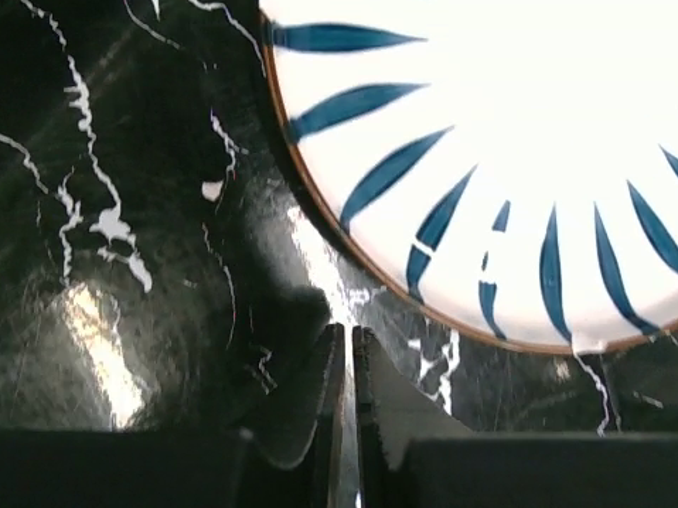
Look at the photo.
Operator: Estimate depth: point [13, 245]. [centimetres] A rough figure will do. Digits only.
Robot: 16
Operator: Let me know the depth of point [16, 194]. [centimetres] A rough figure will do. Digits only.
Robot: 16
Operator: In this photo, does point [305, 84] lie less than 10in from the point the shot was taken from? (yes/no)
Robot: Yes.
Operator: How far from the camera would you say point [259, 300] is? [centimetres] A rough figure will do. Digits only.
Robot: 18
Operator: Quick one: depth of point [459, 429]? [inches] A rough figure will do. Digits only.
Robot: 3
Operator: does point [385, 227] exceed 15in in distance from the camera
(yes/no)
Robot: No.
